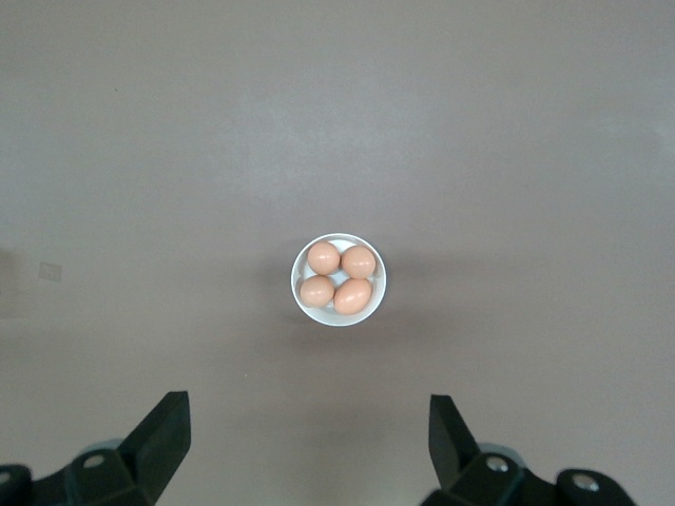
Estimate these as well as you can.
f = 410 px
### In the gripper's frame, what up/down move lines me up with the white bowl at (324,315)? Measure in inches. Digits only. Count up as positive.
-2.4

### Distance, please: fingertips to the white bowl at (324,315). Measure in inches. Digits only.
14.2

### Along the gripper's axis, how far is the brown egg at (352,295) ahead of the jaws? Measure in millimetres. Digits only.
346

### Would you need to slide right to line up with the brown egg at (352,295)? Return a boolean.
True

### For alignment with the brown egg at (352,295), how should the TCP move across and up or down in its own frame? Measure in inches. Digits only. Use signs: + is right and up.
1.2, -1.3

